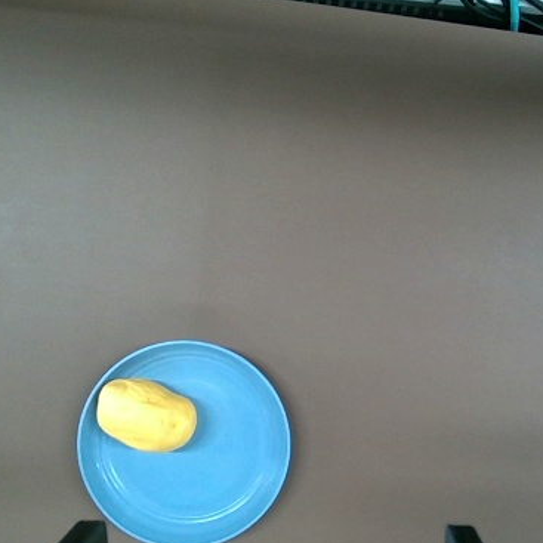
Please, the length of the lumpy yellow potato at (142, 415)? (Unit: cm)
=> 8.8 cm
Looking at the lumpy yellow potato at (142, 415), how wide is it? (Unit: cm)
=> 6.0 cm
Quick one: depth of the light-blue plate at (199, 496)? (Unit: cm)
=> 55.3 cm
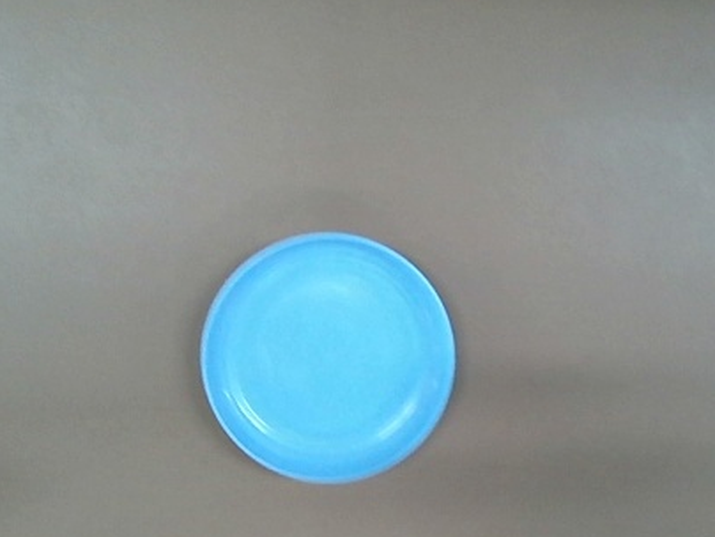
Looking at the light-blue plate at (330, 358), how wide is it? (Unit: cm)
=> 20.0 cm
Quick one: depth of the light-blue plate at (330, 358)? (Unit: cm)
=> 55.4 cm
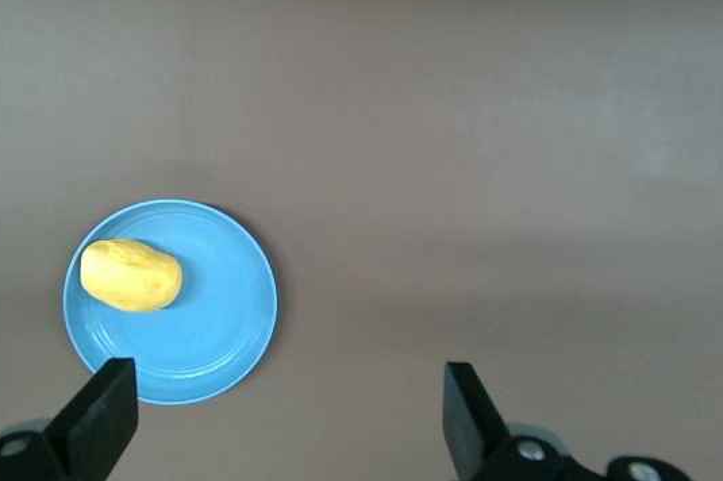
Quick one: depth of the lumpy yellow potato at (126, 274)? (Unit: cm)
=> 45.6 cm
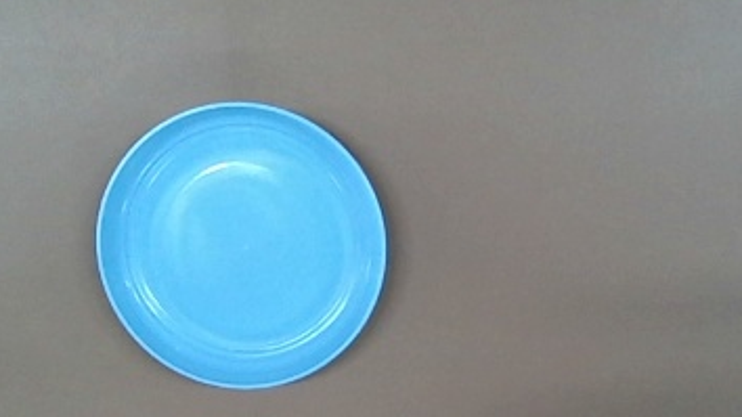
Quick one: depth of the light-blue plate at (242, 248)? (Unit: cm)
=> 57.1 cm
